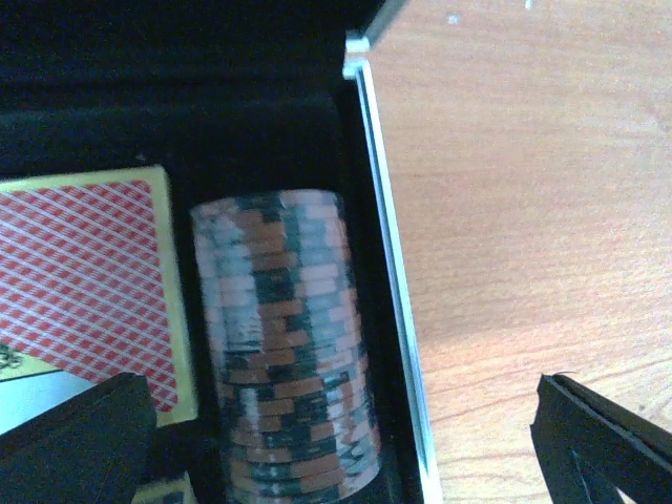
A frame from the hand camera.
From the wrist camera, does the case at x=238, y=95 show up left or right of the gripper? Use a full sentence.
To line up with the case at x=238, y=95, the gripper must shift left.
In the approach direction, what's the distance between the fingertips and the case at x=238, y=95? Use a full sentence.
The forward distance from the fingertips along the gripper's axis to the case at x=238, y=95 is 3.5 cm.
